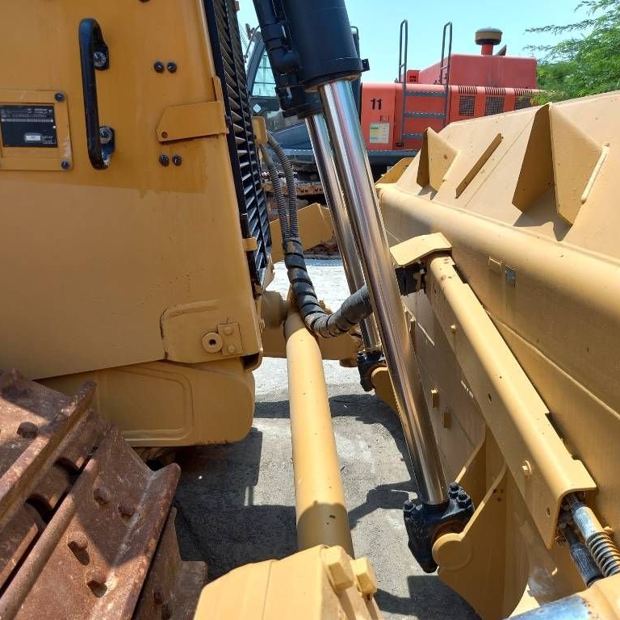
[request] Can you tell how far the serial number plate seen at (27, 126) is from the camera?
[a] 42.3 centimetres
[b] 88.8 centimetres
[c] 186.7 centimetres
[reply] [c]
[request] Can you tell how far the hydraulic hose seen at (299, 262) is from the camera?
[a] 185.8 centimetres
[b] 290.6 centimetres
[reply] [b]
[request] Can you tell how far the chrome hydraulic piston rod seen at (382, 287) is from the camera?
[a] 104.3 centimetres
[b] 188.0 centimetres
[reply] [b]
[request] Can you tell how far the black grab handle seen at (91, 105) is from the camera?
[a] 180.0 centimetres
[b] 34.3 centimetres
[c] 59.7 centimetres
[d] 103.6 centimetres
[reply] [a]
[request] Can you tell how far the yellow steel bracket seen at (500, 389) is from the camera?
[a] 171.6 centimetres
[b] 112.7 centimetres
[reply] [a]
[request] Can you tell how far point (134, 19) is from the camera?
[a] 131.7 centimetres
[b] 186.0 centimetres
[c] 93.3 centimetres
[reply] [b]
